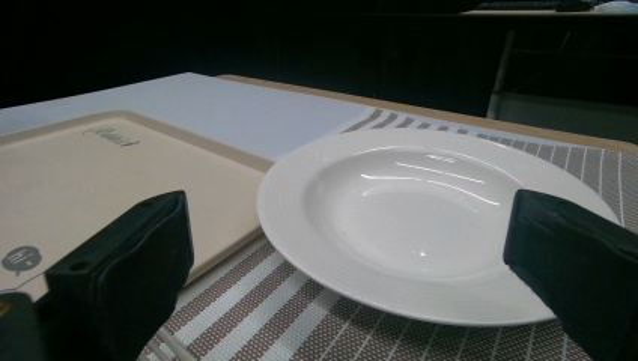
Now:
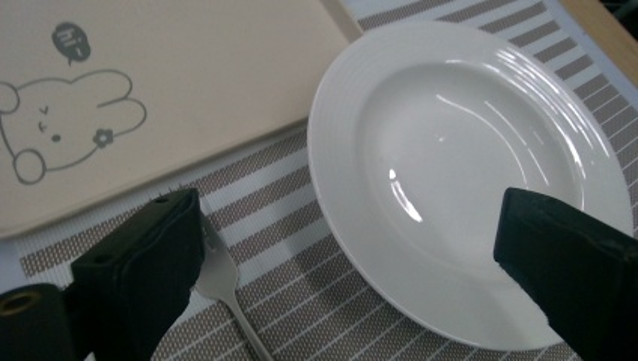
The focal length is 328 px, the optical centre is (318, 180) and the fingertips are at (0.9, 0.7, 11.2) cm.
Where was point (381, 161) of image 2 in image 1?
[344, 235]
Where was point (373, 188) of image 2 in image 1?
[347, 251]
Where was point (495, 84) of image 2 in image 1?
[410, 153]
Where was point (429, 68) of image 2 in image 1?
[346, 161]
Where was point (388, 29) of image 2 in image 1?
[298, 148]
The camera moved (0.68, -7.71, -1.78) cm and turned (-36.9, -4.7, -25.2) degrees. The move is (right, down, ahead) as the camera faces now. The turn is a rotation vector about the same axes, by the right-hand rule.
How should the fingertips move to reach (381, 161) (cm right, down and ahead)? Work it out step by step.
In image 1: (344, 235)
Lens distortion: small
With the camera's turn undone = (344, 235) rotated by (36.9, 4.7, 25.2) degrees = (397, 31)
Shift in y = 31 - 161 = -130 px
Pixels from centre = 31 - 180 = -149 px
Depth = (focal length * move down - pixels from centre * move ahead) / shift = (328 * (-7.71) - (-149) * (-1.78)) / (-130) = (-2528.88 - 265.22) / (-130) = -2794.1 / (-130) = 21.5 cm
Right of the camera = (x - centre x) * depth / focal length = (381 - 318) * 21.5 / 328 = 4.1 cm
Down from the camera = (y - centre y) * depth / focal length = (161 - 180) * 21.5 / 328 = -1.2 cm
Offset = (right, down, depth) - fingertips = (4.1, -1.2, 21.5) - (0.9, 0.7, 11.2) = (3.2, -1.9, 10.3) cm
If I closed now, would that point be between the fingertips? no
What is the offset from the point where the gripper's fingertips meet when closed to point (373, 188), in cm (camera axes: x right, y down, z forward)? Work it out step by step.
In image 1: (347, 251)
Lens distortion: small
With the camera's turn undone = (347, 251) rotated by (36.9, 4.7, 25.2) degrees = (391, 50)
Shift in y = 50 - 188 = -138 px
Pixels from centre = 50 - 180 = -130 px
Depth = (focal length * move down - pixels from centre * move ahead) / shift = (328 * (-7.71) - (-130) * (-1.78)) / (-138) = (-2528.88 - 231.4) / (-138) = -2760.28 / (-138) = 20.0 cm
Right of the camera = (x - centre x) * depth / focal length = (373 - 318) * 20.0 / 328 = 3.4 cm
Down from the camera = (y - centre y) * depth / focal length = (188 - 180) * 20.0 / 328 = 0.5 cm
Offset = (right, down, depth) - fingertips = (3.4, 0.5, 20.0) - (0.9, 0.7, 11.2) = (2.5, -0.2, 8.8) cm
If I closed now, would that point be between the fingertips? no
